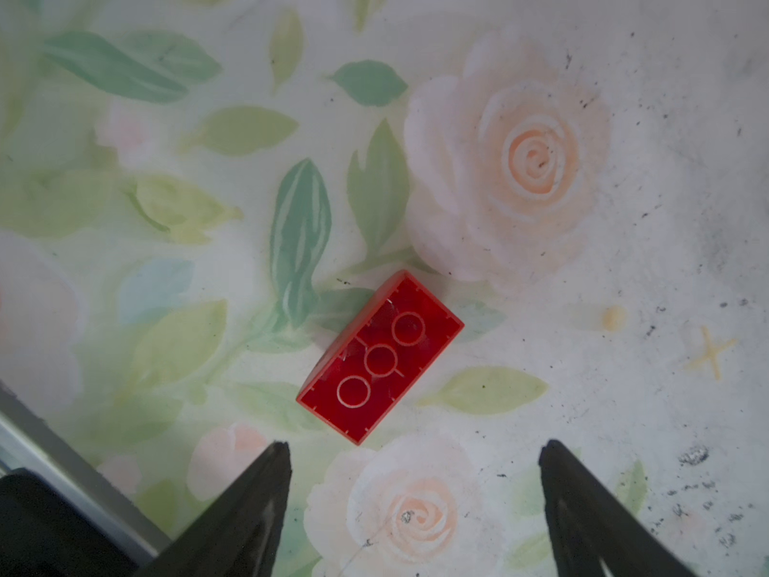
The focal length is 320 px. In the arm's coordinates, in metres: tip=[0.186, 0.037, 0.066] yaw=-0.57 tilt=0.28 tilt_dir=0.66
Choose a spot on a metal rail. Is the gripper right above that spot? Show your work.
Metal rail: at (42, 434)
Where the gripper would land: (410, 397)
Gap right in the image ~ -0.155 m
Gap up in the image ~ -0.020 m
Image right, in the arm's axes = (cos(yaw), sin(yaw)) = (cos(-0.57), sin(-0.57)) = (0.842, -0.540)
Image up, in the arm's axes = (-sin(yaw), cos(yaw)) = (0.540, 0.842)
Move = gap right * image right + gap up * image up = -0.155 * (0.842, -0.540) + (-0.020) * (0.540, 0.842) = (-0.141, 0.067) m
Target = tip + move = (0.186, 0.037) + (-0.141, 0.067) = (0.045, 0.104) m
Length of the move = sqrt((-0.141)**2 + 0.067**2) = 0.156 m
Lined up (within 0.02 m)? 0.156 >= 0.02, so no
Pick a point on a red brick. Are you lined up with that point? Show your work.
Red brick: at (381, 357)
Where the gripper would land: (410, 397)
Gap right in the image ~ -0.011 m
Gap up in the image ~ 0.015 m
Image right, in the arm's axes = (cos(yaw), sin(yaw)) = (cos(-0.57), sin(-0.57)) = (0.842, -0.540)
Image up, in the arm's axes = (-sin(yaw), cos(yaw)) = (0.540, 0.842)
Move = gap right * image right + gap up * image up = -0.011 * (0.842, -0.540) + 0.015 * (0.540, 0.842) = (-0.001, 0.019) m
Target = tip + move = (0.186, 0.037) + (-0.001, 0.019) = (0.185, 0.056) m
Length of the move = sqrt((-0.001)**2 + 0.019**2) = 0.019 m
Lined up (within 0.02 m)? 0.019 < 0.02, so yes
